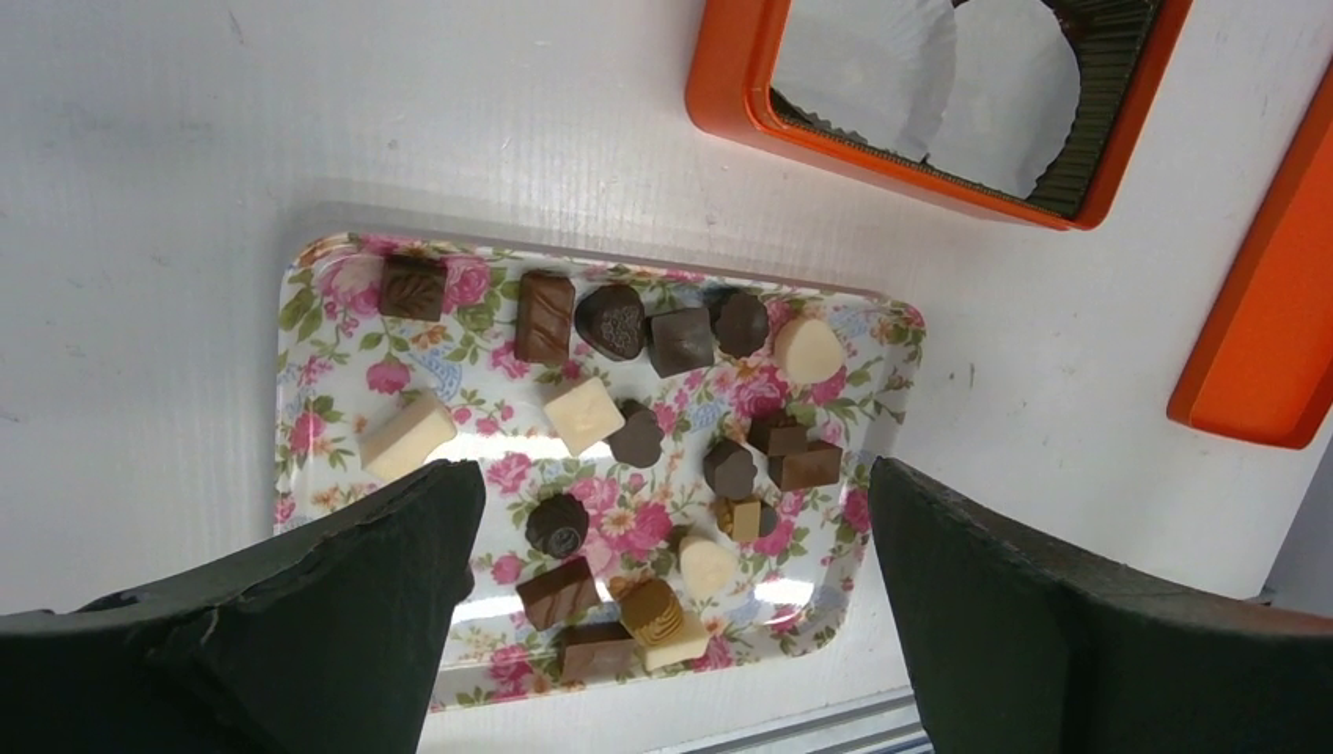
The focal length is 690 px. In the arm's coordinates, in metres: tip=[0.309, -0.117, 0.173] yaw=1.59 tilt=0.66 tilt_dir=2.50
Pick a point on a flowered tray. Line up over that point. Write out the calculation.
Flowered tray: pixel (359, 360)
Where the gripper would land: (517, 310)
Offset right in the picture ≈ -0.060 m
Offset up in the picture ≈ -0.014 m
Picture right, in the arm's axes = (cos(yaw), sin(yaw)) = (cos(1.59), sin(1.59)) = (-0.019, 1.000)
Picture up, in the arm's axes = (-sin(yaw), cos(yaw)) = (-1.000, -0.019)
Move = offset right × picture right + offset up × picture up = -0.060 × (-0.019, 1.000) + (-0.014) × (-1.000, -0.019) = (0.015, -0.060) m
Target = tip + move = (0.309, -0.117) + (0.015, -0.060) = (0.324, -0.177) m
Distance to move = √(0.015² + (-0.060)²) = 0.062 m
Lined up before moving (within 0.02 m)? 0.062 ≥ 0.02, so no
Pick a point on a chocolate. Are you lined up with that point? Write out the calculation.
Chocolate: pixel (609, 314)
Where the gripper would land: (517, 310)
Offset right in the picture ≈ 0.036 m
Offset up in the picture ≈ -0.004 m
Picture right, in the arm's axes = (cos(yaw), sin(yaw)) = (cos(1.59), sin(1.59)) = (-0.019, 1.000)
Picture up, in the arm's axes = (-sin(yaw), cos(yaw)) = (-1.000, -0.019)
Move = offset right × picture right + offset up × picture up = 0.036 × (-0.019, 1.000) + (-0.004) × (-1.000, -0.019) = (0.003, 0.036) m
Target = tip + move = (0.309, -0.117) + (0.003, 0.036) = (0.312, -0.081) m
Distance to move = √(0.003² + 0.036²) = 0.036 m
Lined up (within 0.02 m)? 0.036 ≥ 0.02, so no
